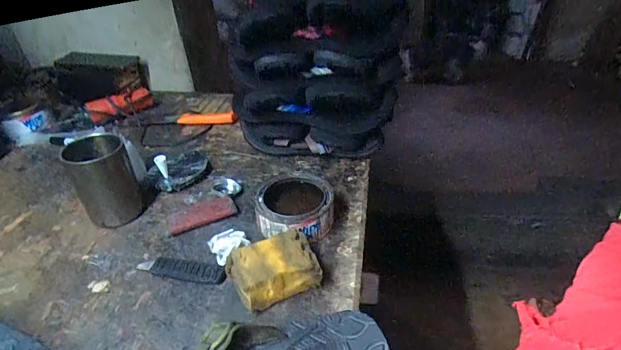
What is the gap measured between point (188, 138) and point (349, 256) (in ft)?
1.415

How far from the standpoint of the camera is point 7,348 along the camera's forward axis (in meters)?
0.361

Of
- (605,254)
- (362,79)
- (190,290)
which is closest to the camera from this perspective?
(605,254)

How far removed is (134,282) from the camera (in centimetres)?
44.9

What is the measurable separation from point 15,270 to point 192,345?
0.901 feet

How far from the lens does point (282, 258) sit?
0.408 m

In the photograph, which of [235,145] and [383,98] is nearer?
[383,98]

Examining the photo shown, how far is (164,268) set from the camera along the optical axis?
0.456 m

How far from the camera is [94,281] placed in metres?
0.454

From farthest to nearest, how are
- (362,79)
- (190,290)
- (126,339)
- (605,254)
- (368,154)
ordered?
(368,154), (362,79), (190,290), (126,339), (605,254)

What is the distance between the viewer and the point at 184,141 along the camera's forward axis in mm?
732

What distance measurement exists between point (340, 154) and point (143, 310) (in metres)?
0.368

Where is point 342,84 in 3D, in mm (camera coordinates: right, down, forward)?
(48, -136, 564)

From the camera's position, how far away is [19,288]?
17.76 inches

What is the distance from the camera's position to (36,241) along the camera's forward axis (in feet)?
1.694

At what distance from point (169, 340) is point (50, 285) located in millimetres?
185

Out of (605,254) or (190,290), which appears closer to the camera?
(605,254)

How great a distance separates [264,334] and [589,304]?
26.5cm

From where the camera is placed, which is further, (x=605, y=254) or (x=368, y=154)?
(x=368, y=154)

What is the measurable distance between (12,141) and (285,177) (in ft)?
1.957

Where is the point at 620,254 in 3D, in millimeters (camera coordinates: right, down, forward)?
(249, 63, 303)

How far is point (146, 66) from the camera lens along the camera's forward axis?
929 millimetres

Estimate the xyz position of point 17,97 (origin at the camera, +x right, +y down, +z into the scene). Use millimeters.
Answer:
(-601, -159, 773)
